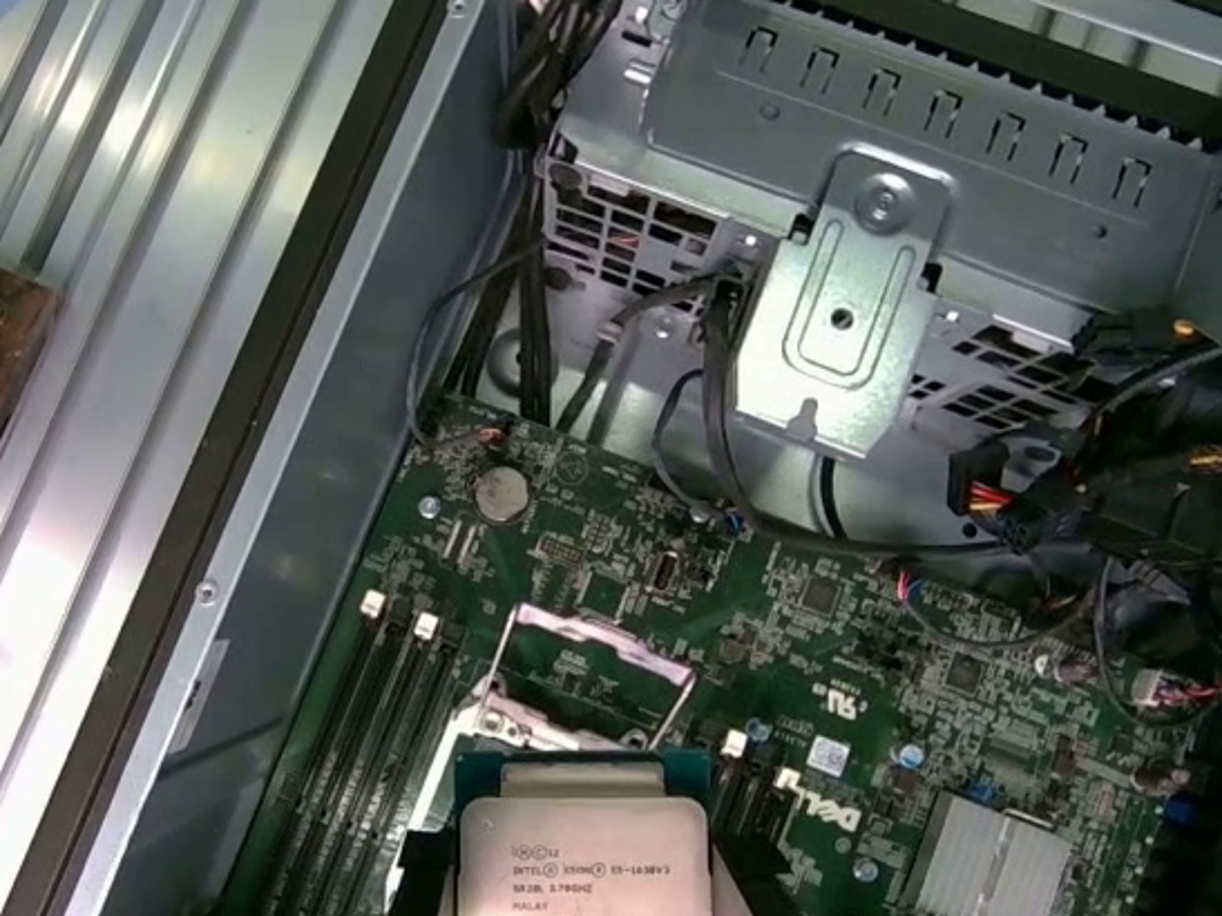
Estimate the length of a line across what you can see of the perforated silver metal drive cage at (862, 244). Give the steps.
Actual span ≈ 16.3 cm
Endpoints: (551, 145), (1087, 317)
Apparent span = √((1087 - 551)² + (317 - 145)²) = 563 px
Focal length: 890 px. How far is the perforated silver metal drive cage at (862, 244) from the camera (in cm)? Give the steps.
Distance from the camera = focal length · actual span / apparent span = 890 · 16.3 / 563 = 25.8 cm
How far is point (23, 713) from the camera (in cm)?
34.7
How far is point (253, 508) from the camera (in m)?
0.183
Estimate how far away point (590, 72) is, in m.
0.262
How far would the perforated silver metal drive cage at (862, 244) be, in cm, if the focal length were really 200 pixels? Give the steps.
Distance from the camera = focal length · actual span / apparent span = 200 · 16.3 / 563 = 5.8 cm
